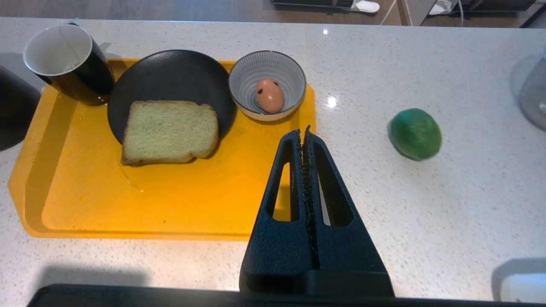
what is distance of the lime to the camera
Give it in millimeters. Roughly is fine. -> The depth is 400 millimeters.
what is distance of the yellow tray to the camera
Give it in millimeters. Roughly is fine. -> The depth is 399 millimeters.
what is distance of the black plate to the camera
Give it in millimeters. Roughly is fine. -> The depth is 461 millimeters.
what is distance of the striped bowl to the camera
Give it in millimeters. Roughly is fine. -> The depth is 443 millimeters.
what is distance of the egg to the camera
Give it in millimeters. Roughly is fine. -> The depth is 419 millimeters.
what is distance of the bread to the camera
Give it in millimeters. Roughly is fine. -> The depth is 407 millimeters.
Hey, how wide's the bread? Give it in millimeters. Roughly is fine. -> Something like 137 millimeters.
